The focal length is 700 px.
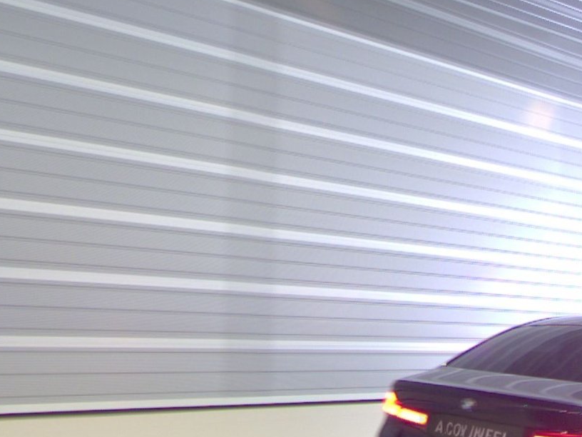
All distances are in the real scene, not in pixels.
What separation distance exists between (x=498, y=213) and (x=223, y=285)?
4004 mm

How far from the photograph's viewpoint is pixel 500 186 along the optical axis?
891 centimetres

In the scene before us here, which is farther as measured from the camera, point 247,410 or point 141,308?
point 247,410

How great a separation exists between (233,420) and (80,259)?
2020 mm

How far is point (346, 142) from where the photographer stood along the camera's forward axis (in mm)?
7366

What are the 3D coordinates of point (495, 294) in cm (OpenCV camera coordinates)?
(237, 89, 872)

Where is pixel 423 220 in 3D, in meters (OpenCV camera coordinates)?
(1.42, 0.04, 8.04)

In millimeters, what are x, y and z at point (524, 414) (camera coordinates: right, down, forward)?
(992, 813, 3138)

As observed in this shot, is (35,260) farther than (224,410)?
No

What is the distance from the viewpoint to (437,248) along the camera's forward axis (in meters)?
8.18

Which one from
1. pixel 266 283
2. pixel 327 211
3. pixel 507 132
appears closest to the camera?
pixel 266 283

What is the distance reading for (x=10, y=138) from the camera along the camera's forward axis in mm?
5197

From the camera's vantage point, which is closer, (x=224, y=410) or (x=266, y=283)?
(x=224, y=410)

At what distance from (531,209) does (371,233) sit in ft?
8.99

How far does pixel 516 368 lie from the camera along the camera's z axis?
3.89 m

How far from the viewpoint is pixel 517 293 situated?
9016mm

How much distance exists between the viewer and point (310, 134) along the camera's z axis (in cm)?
715

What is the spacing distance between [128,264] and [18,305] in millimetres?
997

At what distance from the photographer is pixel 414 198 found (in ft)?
26.2

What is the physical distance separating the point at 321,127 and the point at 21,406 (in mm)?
3900

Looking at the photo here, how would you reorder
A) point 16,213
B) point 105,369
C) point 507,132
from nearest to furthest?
point 16,213 < point 105,369 < point 507,132

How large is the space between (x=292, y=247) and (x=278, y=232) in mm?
195

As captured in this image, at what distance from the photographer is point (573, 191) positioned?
9877mm
